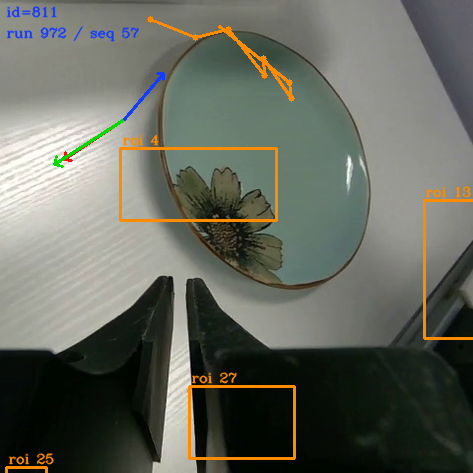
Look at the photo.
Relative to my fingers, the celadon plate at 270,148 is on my right.
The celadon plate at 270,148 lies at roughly 11.8 inches from the camera.
